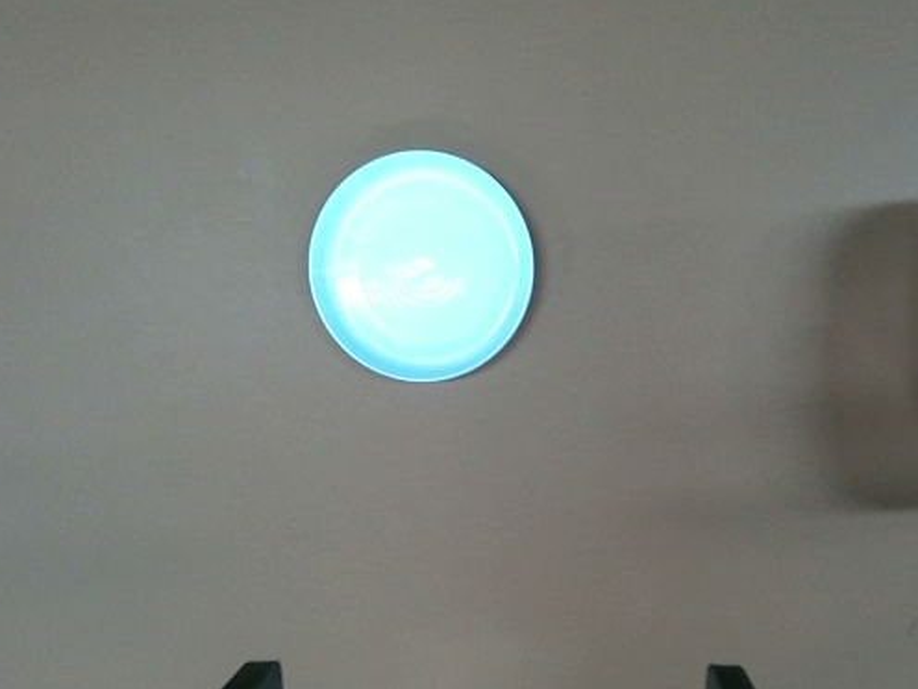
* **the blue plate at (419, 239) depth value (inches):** 23
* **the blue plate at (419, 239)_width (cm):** 18
